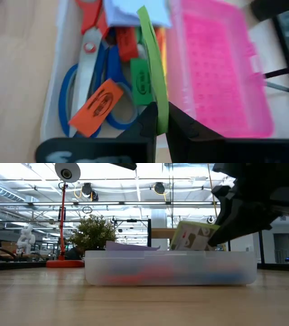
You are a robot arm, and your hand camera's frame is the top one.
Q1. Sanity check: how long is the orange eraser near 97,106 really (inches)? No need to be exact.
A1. 2

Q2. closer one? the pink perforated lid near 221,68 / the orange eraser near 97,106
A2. orange eraser

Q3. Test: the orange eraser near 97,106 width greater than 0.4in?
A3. Yes

